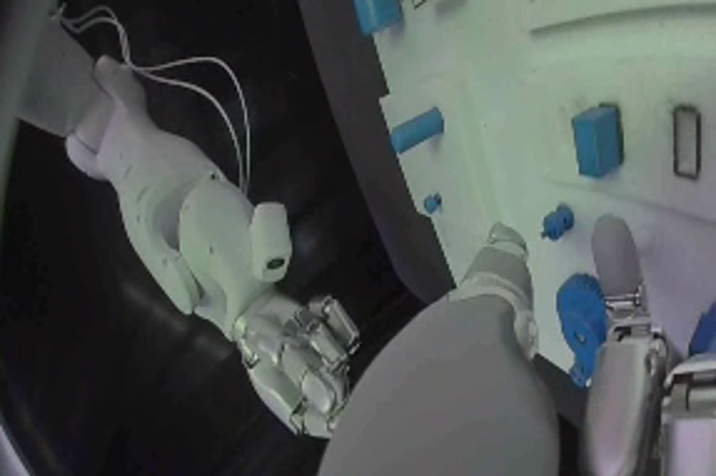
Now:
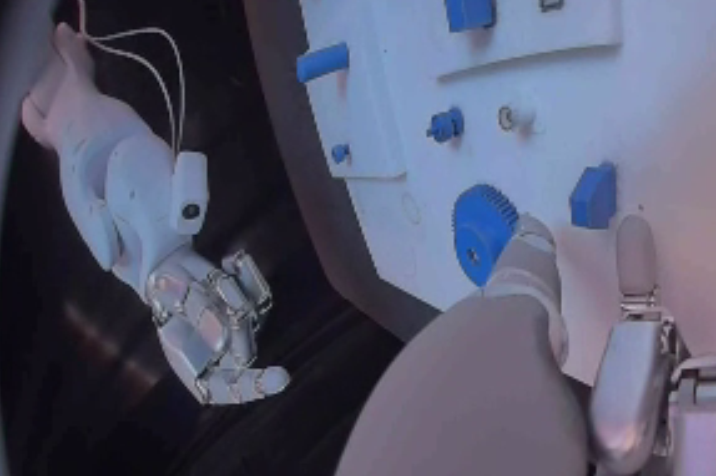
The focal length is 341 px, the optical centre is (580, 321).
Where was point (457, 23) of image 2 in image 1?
[588, 167]
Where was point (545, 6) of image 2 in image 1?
[678, 171]
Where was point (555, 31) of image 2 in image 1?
[687, 196]
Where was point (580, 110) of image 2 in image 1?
[699, 259]
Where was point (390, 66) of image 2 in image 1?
[490, 143]
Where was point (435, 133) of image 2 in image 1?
[549, 234]
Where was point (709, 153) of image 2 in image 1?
out of view
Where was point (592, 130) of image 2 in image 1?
[708, 278]
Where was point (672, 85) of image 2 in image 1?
out of view
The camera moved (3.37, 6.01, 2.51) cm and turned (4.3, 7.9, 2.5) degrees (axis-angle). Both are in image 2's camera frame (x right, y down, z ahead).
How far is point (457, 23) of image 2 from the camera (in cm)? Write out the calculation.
Same point in image 1: (588, 167)
Lens distortion: too large to triangulate
Estimated depth ≈ 11.6 cm
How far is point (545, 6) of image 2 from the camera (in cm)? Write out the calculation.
Same point in image 1: (678, 171)
Lens distortion: too large to triangulate
Estimated depth ≈ 11.2 cm
